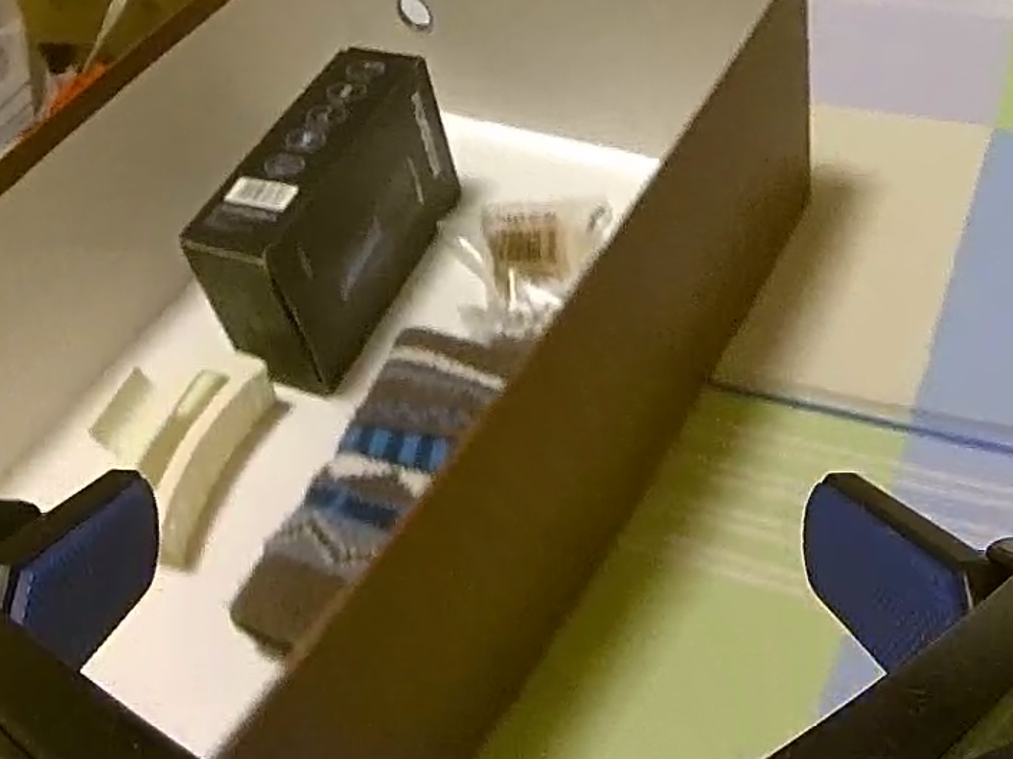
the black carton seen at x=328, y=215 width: 86 millimeters.
